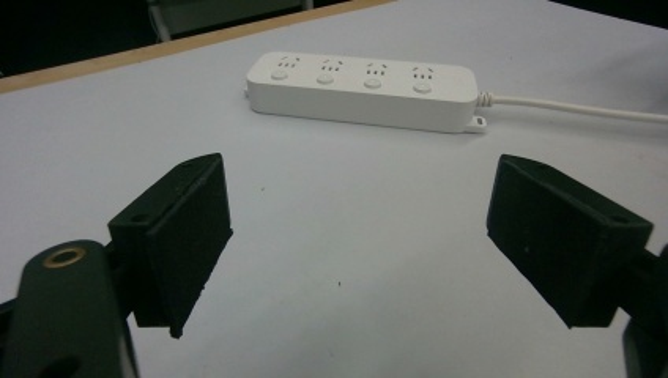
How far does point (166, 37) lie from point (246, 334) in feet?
5.708

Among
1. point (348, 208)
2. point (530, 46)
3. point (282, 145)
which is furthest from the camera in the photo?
point (530, 46)

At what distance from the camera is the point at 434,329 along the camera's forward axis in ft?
0.570

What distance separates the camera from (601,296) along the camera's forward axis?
2.86 inches

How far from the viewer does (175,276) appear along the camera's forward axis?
0.075 metres

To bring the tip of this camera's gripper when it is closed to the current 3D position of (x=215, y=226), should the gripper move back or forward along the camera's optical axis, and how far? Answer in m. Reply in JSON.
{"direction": "back", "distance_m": 0.018}

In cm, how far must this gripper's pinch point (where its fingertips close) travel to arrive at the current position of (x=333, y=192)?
13.5

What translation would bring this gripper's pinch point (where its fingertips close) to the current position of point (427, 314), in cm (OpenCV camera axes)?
(3.9, 6.4, 6.8)

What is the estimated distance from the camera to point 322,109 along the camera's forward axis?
0.999ft

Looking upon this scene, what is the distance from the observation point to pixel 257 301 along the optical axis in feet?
0.613

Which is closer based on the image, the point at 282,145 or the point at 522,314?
the point at 522,314

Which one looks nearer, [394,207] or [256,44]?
[394,207]

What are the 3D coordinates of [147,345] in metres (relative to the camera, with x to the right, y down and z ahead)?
(-0.094, 0.078, 0.170)

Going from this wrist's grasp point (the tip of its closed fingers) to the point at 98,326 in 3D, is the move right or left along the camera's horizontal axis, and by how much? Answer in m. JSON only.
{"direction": "left", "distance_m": 0.045}

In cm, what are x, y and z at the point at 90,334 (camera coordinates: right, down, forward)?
(-3.6, 2.1, 5.0)

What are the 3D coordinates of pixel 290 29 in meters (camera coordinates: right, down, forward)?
(-0.061, -0.226, 0.480)

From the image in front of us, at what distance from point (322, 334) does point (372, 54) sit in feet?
1.121

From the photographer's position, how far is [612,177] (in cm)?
25.3

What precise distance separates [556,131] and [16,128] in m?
0.486

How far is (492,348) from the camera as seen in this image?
166 mm

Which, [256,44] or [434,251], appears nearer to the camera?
[434,251]

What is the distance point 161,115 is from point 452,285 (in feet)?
0.959

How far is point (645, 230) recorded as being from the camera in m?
0.067

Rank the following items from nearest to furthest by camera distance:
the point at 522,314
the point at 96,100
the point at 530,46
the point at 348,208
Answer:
the point at 522,314, the point at 348,208, the point at 96,100, the point at 530,46

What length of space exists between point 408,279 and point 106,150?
0.265 metres

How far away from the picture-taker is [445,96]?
0.280 meters

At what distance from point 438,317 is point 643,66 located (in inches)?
16.06
